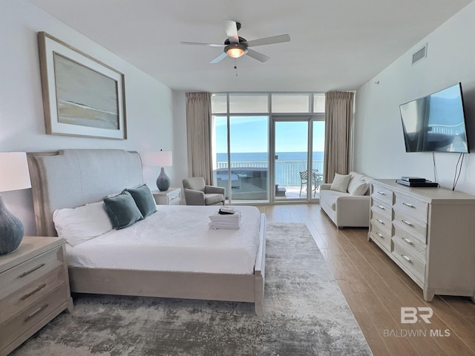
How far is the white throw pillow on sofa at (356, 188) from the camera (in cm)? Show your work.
Edge pixels: (348, 188), (368, 188)
Actual size ≈ 36.3 cm
Size in pixels = 368 − 348 = 20 px
Focal length ≈ 240 px
Depth = focal length × actual size ÷ size in pixels = 240 × 36.3 ÷ 20 = 435.6 cm
